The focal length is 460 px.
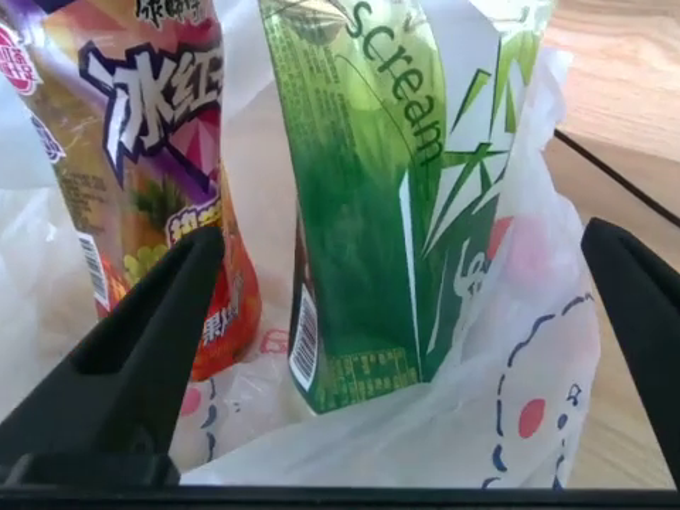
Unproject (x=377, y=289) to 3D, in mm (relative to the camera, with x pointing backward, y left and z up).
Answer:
(-120, -10, -9)

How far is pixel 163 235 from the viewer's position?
0.157 metres

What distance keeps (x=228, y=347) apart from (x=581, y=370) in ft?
0.431

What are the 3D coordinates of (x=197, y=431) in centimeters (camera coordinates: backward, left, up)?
(-18.1, 5.4, -6.7)

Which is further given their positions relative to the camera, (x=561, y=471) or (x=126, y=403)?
(x=561, y=471)

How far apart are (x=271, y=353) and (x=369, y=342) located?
8.2cm

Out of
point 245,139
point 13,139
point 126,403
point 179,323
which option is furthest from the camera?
point 245,139

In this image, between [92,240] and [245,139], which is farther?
[245,139]

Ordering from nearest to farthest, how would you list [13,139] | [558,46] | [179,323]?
[179,323], [13,139], [558,46]

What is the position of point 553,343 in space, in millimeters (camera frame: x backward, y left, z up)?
(-133, -63, -26)

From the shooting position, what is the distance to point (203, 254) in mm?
108

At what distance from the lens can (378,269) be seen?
11.7cm

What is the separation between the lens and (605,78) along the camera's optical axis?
14.88 inches

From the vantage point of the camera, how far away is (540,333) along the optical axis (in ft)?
0.440

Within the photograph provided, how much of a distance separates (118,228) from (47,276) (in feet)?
0.292

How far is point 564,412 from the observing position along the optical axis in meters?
0.132

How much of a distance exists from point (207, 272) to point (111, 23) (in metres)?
0.065

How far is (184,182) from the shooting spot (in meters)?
0.152

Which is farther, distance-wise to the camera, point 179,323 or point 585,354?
point 585,354

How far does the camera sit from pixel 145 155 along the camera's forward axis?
139 millimetres

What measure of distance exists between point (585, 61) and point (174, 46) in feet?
1.236

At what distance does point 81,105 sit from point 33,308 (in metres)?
0.127

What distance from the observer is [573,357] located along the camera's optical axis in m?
0.134
